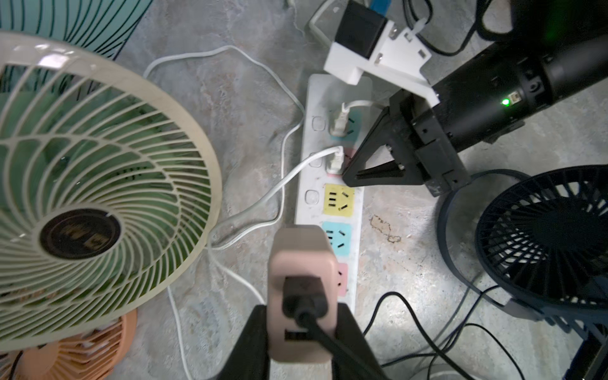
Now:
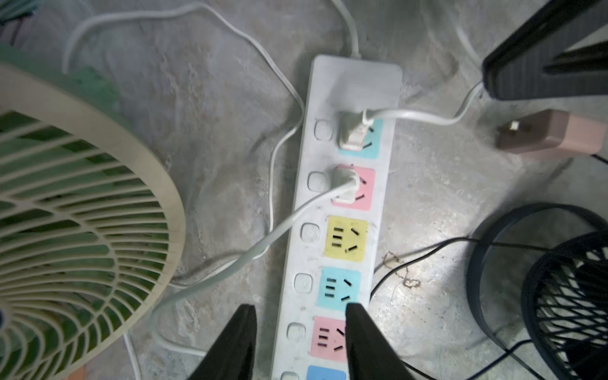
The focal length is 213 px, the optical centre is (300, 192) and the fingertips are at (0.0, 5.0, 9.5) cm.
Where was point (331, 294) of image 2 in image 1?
[330, 242]
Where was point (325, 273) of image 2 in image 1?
[325, 226]
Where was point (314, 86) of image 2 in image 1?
[310, 95]
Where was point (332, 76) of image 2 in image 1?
[322, 87]
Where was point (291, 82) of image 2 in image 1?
[295, 94]
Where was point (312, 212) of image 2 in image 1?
[313, 182]
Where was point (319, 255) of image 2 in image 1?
[319, 213]
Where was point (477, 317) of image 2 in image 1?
[447, 261]
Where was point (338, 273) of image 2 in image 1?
[335, 226]
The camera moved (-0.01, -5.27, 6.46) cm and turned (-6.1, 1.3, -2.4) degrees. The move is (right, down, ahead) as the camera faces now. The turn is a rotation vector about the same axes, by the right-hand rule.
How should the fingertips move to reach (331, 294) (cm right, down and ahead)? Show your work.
Match in image 1: (330, 242)
Lens distortion: small
Without the rotation = (330, 242) rotated by (6.1, -1.3, 2.4) degrees = (323, 220)
Parallax in y = 220 - 294 = -74 px
Pixels from centre = 220 - 192 = 28 px
Depth = (focal length · move down - pixels from centre · move ahead) / parallax = (213 · (-5.27) - 28 · 6.46) / (-74) = (-1122.51 - 180.88) / (-74) = -1303.39 / (-74) = 17.6 cm
Right of the camera ≈ 2.5 cm
Down from the camera ≈ 7.9 cm
From the fingertips = (right, down, depth) - fingertips = (2.5, 7.9, 17.6) - (0.0, 5.0, 9.5) = (2.5, 2.9, 8.1) cm
Would closing now pinch that exact spot? no
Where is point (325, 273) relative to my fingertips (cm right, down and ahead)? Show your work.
Match in image 1: (325, 226)
Lens distortion: small
Without the rotation = (325, 226) rotated by (6.1, -1.3, 2.4) degrees = (319, 204)
Parallax in y = 204 - 273 = -69 px
Pixels from centre = 204 - 192 = 12 px
Depth = (focal length · move down - pixels from centre · move ahead) / parallax = (213 · (-5.27) - 12 · 6.46) / (-69) = (-1122.51 - 77.52) / (-69) = -1200.03 / (-69) = 17.4 cm
Right of the camera ≈ 2.0 cm
Down from the camera ≈ 6.2 cm
From the fingertips = (right, down, depth) - fingertips = (2.0, 6.2, 17.4) - (0.0, 5.0, 9.5) = (2.0, 1.2, 7.9) cm
Would closing now pinch that exact spot? no
